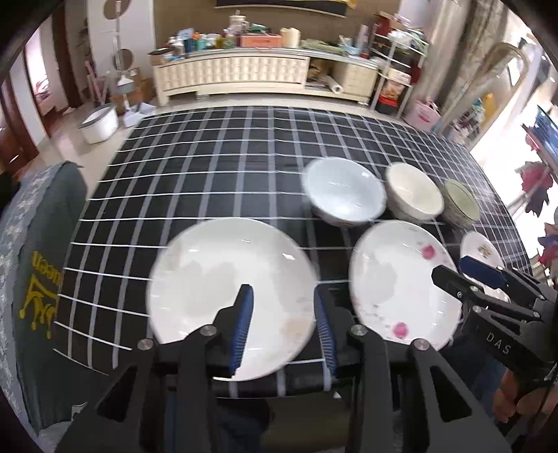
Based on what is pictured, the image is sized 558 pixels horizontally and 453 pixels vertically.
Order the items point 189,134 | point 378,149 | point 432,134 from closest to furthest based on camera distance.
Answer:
point 189,134, point 378,149, point 432,134

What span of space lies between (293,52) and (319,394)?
169.1 centimetres

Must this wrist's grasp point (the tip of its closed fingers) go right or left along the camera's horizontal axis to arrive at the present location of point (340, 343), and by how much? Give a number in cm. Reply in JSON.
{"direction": "right", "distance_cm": 2.3}

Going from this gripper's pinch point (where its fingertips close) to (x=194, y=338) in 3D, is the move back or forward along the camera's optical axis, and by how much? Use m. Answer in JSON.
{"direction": "back", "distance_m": 0.062}

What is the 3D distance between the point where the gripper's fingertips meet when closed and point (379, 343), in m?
0.075

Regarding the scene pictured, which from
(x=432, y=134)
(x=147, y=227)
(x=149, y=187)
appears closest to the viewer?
(x=147, y=227)

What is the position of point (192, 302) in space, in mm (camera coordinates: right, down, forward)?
(-93, 72, 200)

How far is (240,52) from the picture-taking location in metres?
1.041

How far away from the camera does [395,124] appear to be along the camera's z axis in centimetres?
51.5

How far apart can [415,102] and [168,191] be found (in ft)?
6.591

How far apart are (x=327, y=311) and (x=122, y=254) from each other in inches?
11.18

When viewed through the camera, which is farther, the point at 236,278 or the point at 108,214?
the point at 108,214

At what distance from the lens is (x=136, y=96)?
43.54 inches

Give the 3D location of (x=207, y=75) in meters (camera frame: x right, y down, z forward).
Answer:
(-0.537, -1.138, 1.153)

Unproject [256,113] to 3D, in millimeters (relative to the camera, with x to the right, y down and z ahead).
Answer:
(-60, -280, 441)

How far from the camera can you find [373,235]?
0.826 ft

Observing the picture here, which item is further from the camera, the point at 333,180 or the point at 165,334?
the point at 333,180

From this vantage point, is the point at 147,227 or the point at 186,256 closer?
the point at 186,256

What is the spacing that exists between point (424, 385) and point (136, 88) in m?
1.953

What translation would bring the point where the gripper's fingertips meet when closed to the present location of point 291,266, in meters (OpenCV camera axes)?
(0.010, 0.002, 0.106)

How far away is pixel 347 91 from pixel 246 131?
1.511 meters

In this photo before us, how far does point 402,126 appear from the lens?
51.8 centimetres

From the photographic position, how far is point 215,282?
21.8cm

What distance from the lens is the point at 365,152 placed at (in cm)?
40.2

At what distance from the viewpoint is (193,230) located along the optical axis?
224 mm

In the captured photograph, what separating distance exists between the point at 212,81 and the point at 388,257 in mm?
1620

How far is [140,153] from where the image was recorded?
0.346 m
